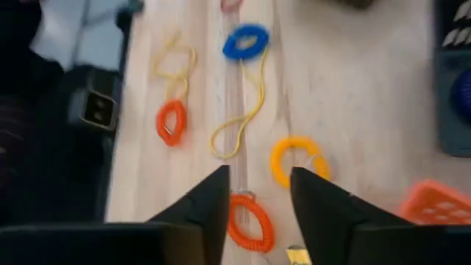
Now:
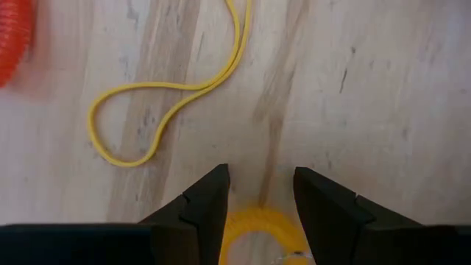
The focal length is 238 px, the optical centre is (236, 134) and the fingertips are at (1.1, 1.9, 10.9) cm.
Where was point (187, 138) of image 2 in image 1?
[250, 137]
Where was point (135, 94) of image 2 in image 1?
[226, 128]
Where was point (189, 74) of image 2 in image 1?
[245, 112]
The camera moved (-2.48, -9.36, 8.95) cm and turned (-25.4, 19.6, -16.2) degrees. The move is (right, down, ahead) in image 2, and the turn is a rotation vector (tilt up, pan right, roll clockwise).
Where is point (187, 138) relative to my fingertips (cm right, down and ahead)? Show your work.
Match in image 1: (250, 137)
Lens distortion: small
Corrected for the turn = (250, 137) rotated by (25.4, -19.6, 16.2) degrees = (179, 15)
Parallax in y = 15 - 138 = -123 px
Pixels from centre = 15 - 134 = -119 px
Depth = (focal length × move down - pixels from centre × move ahead) / parallax = (238 × (-9.36) - (-119) × 8.95) / (-123) = (-2227.68 - (-1065.05)) / (-123) = -1162.63 / (-123) = 9.5 cm
Right of the camera = (x - centre x) × depth / focal length = (187 - 236) × 9.5 / 238 = -2.0 cm
Down from the camera = (y - centre y) × depth / focal length = (138 - 134) × 9.5 / 238 = 0.2 cm
Offset = (right, down, depth) - fingertips = (-2.0, 0.2, 9.5) - (1.1, 1.9, 10.9) = (-3.1, -1.7, -1.4) cm
Would closing now pinch that exact spot? no
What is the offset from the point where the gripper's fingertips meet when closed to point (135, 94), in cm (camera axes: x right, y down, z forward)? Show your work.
Match in image 1: (226, 128)
Lens distortion: small
Corrected for the turn = (226, 128) rotated by (25.4, -19.6, 16.2) degrees = (152, -8)
Parallax in y = -8 - 94 = -102 px
Pixels from centre = -8 - 134 = -142 px
Depth = (focal length × move down - pixels from centre × move ahead) / parallax = (238 × (-9.36) - (-142) × 8.95) / (-102) = (-2227.68 - (-1270.9)) / (-102) = -956.78 / (-102) = 9.4 cm
Right of the camera = (x - centre x) × depth / focal length = (135 - 236) × 9.4 / 238 = -4.0 cm
Down from the camera = (y - centre y) × depth / focal length = (94 - 134) × 9.4 / 238 = -1.6 cm
Offset = (right, down, depth) - fingertips = (-4.0, -1.6, 9.4) - (1.1, 1.9, 10.9) = (-5.1, -3.5, -1.5) cm
Would closing now pinch that exact spot? no
